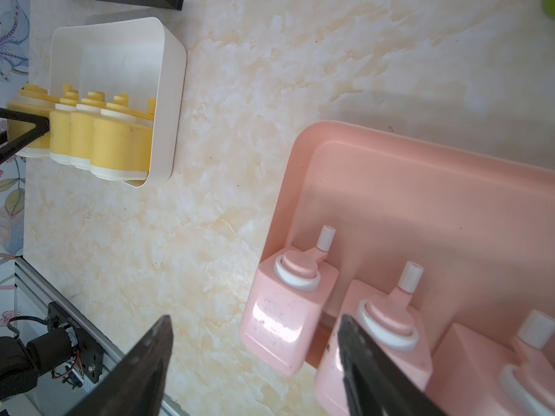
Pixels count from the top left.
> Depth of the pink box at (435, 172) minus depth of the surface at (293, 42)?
-34 millimetres
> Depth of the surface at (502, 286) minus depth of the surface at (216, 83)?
-80 millimetres
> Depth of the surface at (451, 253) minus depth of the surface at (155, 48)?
-101 millimetres
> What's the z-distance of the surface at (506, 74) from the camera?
174 millimetres
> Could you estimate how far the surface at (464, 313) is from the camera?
194 millimetres
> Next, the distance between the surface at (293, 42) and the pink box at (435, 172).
168 millimetres
